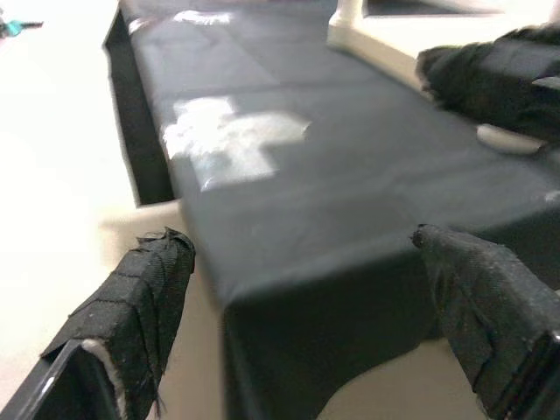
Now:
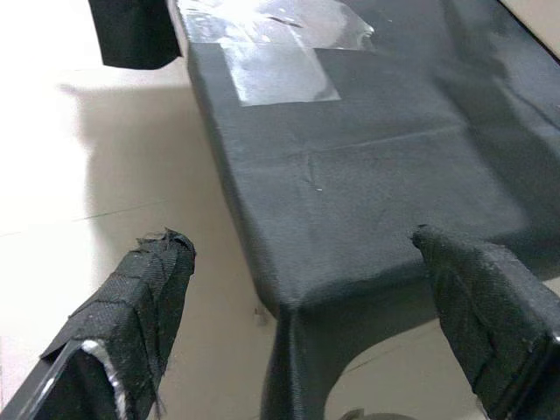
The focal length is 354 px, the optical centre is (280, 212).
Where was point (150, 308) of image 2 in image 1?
on the gripper
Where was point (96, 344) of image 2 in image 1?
on the gripper
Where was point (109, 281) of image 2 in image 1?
on the gripper
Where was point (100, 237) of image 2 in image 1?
hidden
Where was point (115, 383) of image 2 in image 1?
on the gripper
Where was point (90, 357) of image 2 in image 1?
on the gripper
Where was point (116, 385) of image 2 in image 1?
on the gripper
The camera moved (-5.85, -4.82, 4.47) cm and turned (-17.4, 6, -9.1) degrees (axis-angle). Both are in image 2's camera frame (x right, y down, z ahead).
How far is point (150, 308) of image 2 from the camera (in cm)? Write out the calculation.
Match in image 1: it moves with the camera, so can't triangulate
Estimated depth ≈ 7.3 cm
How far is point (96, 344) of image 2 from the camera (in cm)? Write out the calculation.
Match in image 1: it moves with the camera, so can't triangulate
Estimated depth ≈ 5.8 cm
